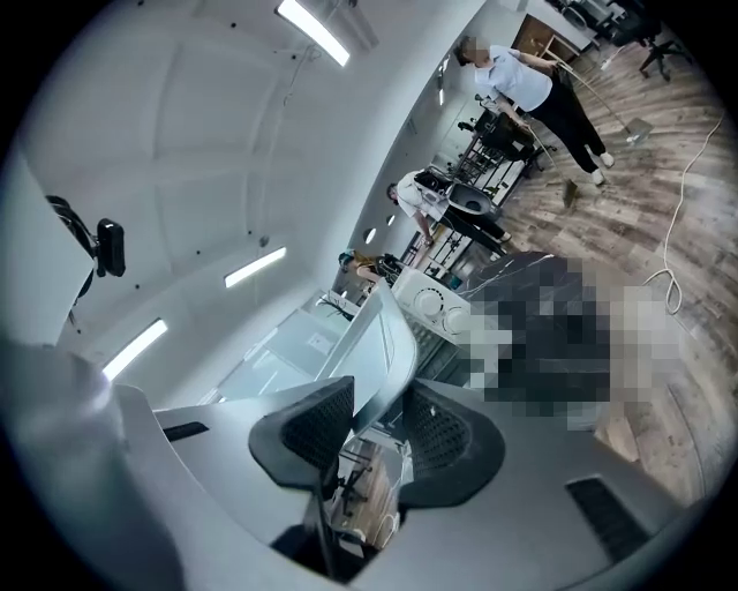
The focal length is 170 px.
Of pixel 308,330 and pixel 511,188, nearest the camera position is pixel 511,188.
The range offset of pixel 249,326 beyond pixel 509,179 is 2.4 feet.
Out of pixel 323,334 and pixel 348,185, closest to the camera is pixel 348,185.
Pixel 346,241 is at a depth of 11.8 feet.
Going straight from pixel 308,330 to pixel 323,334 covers 1.0 feet.
